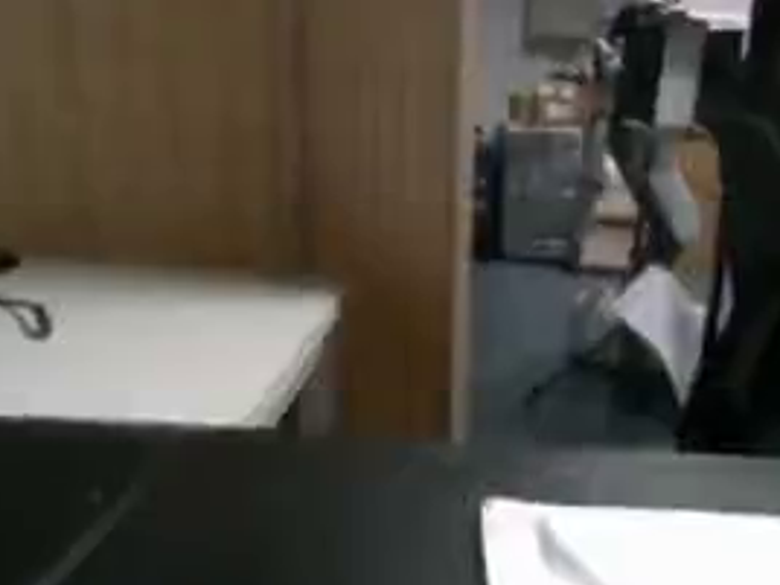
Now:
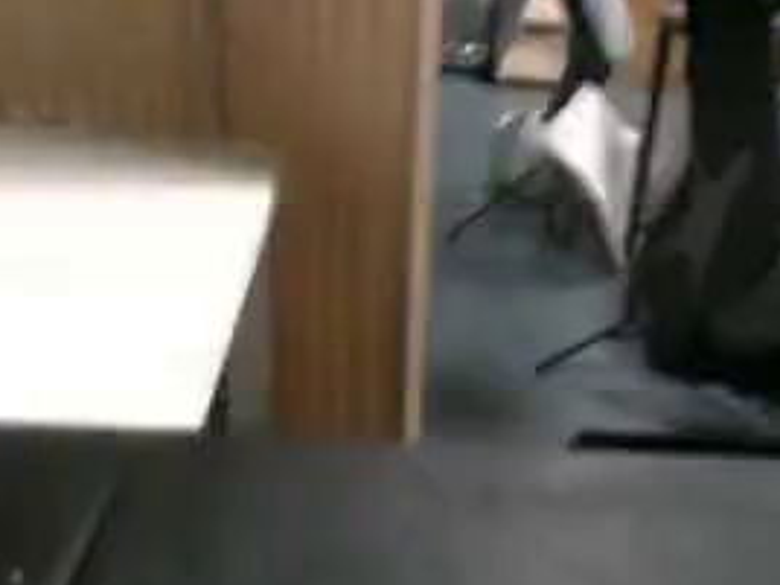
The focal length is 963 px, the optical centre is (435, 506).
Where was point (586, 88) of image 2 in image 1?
[654, 266]
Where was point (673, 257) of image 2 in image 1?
[720, 391]
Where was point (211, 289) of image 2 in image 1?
[275, 358]
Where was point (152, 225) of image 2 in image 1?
[235, 320]
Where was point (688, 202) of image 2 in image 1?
[735, 346]
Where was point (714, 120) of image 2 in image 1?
[750, 268]
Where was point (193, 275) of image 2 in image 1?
[263, 349]
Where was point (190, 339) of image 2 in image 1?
[253, 385]
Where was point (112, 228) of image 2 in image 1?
[202, 322]
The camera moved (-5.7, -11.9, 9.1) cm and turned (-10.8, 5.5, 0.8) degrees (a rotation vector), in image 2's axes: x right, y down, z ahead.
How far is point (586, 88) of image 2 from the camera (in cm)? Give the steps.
In image 1: (654, 266)
Lens distortion: small
With the camera's turn undone = (654, 266) rotated by (10.8, -5.5, -0.8) degrees = (565, 65)
Disparity in y = 65 - 88 = -23 px
Pixels from centre = 65 - 506 = -441 px
Depth = (focal length × move down - pixels from centre × move ahead) / disparity = (963 × (-11.9) - (-441) × 9.1) / (-23) = (-11459.7 - (-4013.1)) / (-23) = -7446.6 / (-23) = 323.8 cm
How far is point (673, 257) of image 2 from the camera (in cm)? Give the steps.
In image 1: (720, 391)
Lens distortion: small
With the camera's turn undone = (720, 391) rotated by (10.8, -5.5, -0.8) degrees = (628, 202)
Disparity in y = 202 - 257 = -55 px
Pixels from centre = 202 - 506 = -304 px
Depth = (focal length × move down - pixels from centre × move ahead) / disparity = (963 × (-11.9) - (-304) × 9.1) / (-55) = (-11459.7 - (-2766.4)) / (-55) = -8693.3 / (-55) = 158.1 cm
